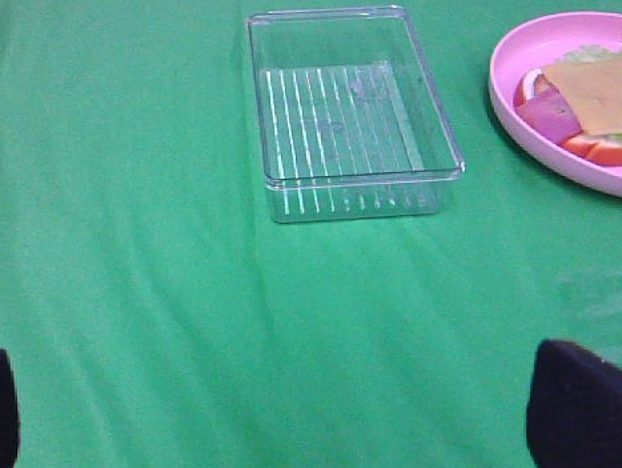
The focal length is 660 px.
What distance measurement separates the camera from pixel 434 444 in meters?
0.37

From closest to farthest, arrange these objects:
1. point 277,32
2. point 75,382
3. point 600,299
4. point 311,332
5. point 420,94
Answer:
point 75,382
point 311,332
point 600,299
point 420,94
point 277,32

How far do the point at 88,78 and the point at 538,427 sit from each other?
51.4 cm

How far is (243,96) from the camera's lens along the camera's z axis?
545mm

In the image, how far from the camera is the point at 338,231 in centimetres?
46.3

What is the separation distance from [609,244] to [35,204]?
0.40m

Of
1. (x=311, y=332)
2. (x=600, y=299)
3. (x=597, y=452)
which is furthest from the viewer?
(x=600, y=299)

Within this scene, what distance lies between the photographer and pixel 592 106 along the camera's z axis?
1.685 feet

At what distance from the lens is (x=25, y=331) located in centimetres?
40.0

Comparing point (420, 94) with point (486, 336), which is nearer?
point (486, 336)

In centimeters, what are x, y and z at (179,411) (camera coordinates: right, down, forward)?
(-7.5, 10.1, 37.5)

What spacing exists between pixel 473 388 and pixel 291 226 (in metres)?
0.16

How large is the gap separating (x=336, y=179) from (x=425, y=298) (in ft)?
0.32

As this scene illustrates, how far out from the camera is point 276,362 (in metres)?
0.40

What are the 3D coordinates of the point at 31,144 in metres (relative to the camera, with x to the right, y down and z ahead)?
(-0.216, -0.069, 0.497)

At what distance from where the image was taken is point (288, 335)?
1.345ft

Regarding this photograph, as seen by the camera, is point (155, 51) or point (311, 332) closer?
point (311, 332)

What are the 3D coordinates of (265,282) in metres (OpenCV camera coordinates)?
(-0.030, 0.032, 0.433)

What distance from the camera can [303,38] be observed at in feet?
1.83

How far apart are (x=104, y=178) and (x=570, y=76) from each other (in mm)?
373

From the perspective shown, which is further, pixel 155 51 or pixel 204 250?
pixel 155 51

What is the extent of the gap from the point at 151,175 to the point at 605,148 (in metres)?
0.33

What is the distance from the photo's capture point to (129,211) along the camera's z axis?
46.3cm
